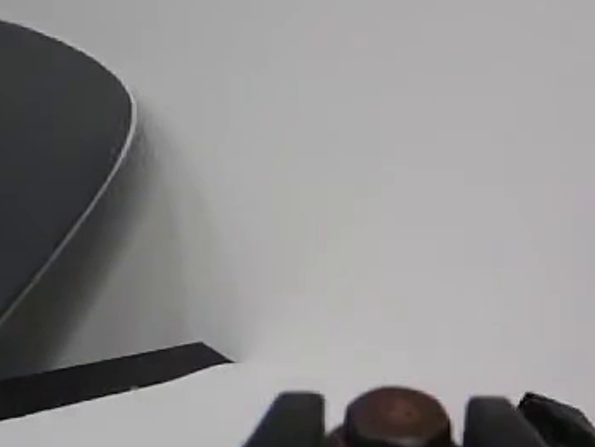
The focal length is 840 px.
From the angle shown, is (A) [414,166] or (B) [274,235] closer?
(A) [414,166]

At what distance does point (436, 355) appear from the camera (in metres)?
0.809

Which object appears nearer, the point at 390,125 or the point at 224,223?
the point at 390,125

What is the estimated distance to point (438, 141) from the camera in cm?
79.3

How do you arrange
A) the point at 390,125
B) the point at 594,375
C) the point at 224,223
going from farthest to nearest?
the point at 224,223, the point at 390,125, the point at 594,375

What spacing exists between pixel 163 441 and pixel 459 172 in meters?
0.355

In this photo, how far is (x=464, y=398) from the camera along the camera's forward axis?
79.1cm

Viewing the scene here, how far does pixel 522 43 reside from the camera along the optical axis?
28.90 inches

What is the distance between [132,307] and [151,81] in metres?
0.269

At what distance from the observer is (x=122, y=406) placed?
2.495 feet

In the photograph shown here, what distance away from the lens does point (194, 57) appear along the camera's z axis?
37.71 inches

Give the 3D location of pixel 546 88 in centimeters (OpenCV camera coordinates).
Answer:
(21.8, -11.9, 72.5)

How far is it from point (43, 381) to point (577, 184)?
497 mm

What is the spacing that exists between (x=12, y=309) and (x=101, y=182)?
166 millimetres

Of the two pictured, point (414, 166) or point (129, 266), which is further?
point (129, 266)

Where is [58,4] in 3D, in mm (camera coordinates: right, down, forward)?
(-288, -267, 1073)

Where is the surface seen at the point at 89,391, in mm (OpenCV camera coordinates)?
(-182, 149, 773)

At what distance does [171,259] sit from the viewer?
1000 millimetres

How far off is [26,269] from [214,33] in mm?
323

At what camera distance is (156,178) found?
3.301 ft

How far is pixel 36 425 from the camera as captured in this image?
693mm

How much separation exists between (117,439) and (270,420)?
2.094 feet

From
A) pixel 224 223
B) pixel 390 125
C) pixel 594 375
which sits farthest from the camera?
pixel 224 223
